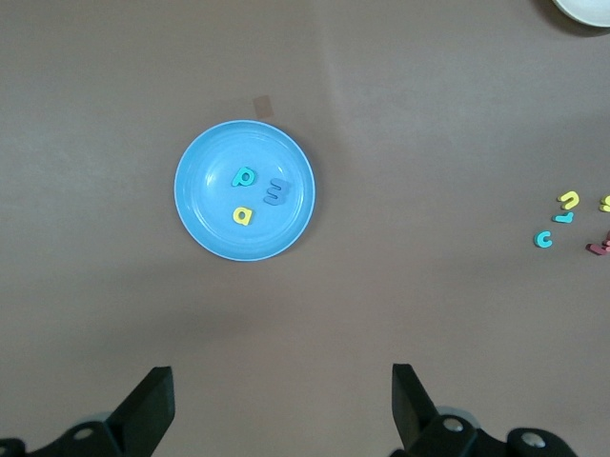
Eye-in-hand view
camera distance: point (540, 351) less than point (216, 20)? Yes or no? No.
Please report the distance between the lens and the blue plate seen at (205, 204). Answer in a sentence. The estimated depth of the blue plate seen at (205, 204) from the camera is 54.0 centimetres.
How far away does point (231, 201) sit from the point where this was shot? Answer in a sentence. From the look of it, point (231, 201) is 54.1 centimetres from the camera.
